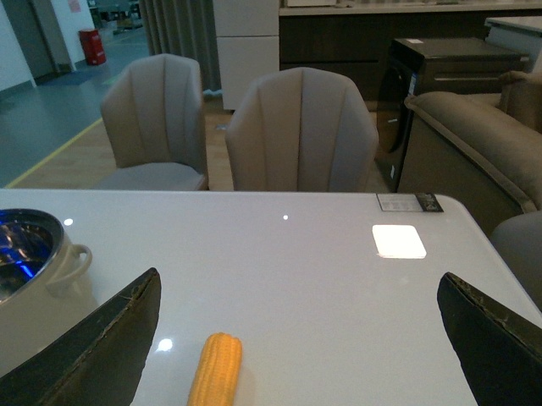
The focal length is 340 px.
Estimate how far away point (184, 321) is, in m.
0.502
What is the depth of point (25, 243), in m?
0.495
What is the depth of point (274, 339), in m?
0.477
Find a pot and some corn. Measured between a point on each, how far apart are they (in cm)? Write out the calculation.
Pot: pixel (34, 288), depth ≈ 38.3 cm
Corn: pixel (216, 372), depth ≈ 38.2 cm
Gap in the image plane ≈ 23.0 cm
Depth gap = 38.3 - 38.2 = 0.1 cm
Straight-line distance = √(gap in the image plane² + depth gap²) = √(23.0² + 0.1²) = 23.0 cm
